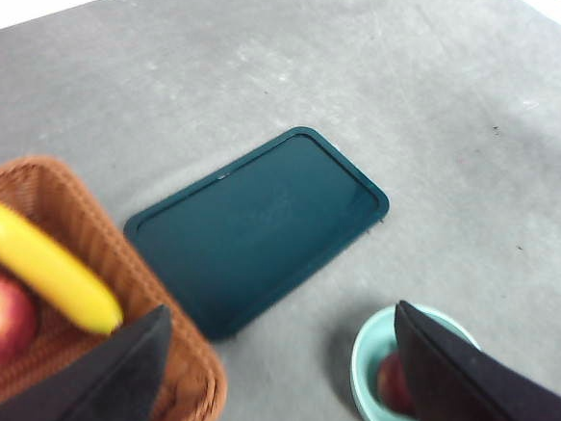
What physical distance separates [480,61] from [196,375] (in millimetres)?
651

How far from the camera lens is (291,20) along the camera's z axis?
69.3 cm

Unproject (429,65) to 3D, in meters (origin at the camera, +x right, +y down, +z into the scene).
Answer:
(0.233, -0.227, 0.683)

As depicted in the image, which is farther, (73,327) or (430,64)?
(430,64)

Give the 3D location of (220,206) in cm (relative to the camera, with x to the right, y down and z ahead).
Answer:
(-6.5, -0.4, 47.8)

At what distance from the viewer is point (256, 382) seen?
1.269ft

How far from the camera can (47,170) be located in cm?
40.2

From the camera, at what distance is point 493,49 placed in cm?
73.1

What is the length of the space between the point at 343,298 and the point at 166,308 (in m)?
0.340

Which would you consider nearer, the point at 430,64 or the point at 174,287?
the point at 174,287

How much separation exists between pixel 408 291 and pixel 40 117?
461mm

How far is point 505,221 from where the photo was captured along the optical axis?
0.530 metres

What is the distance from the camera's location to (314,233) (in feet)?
1.561

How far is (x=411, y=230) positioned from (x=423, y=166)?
0.345 ft

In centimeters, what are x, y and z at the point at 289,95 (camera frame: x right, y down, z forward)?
(1.2, -15.7, 59.8)

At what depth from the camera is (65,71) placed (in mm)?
562

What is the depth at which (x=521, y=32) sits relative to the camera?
2.542ft

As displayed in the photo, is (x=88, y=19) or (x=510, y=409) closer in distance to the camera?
(x=510, y=409)

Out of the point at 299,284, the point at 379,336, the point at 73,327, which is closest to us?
the point at 73,327

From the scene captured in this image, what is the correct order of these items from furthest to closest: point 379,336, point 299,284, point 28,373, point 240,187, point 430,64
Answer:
point 430,64, point 240,187, point 299,284, point 379,336, point 28,373

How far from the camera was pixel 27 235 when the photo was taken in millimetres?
371

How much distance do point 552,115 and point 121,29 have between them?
64.5cm

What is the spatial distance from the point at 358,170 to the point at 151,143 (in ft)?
0.817
